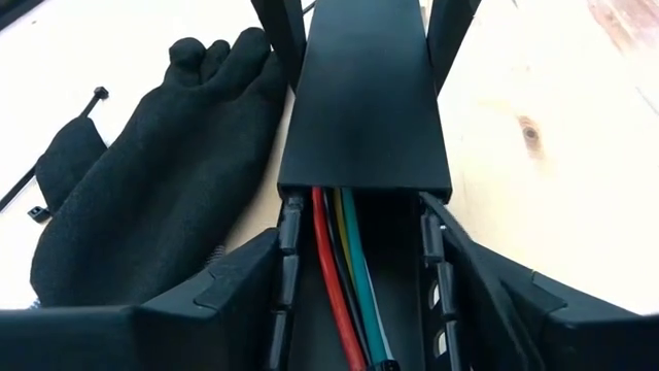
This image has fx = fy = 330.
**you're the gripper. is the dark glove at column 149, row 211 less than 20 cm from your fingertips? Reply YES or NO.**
YES

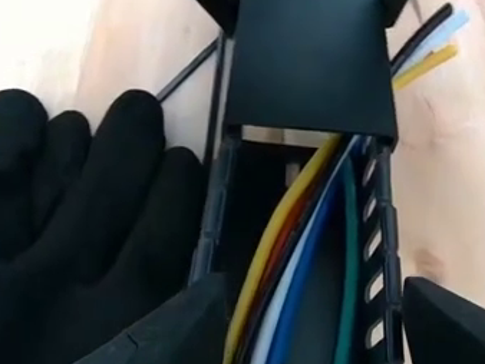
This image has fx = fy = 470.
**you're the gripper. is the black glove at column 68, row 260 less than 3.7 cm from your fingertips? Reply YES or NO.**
NO

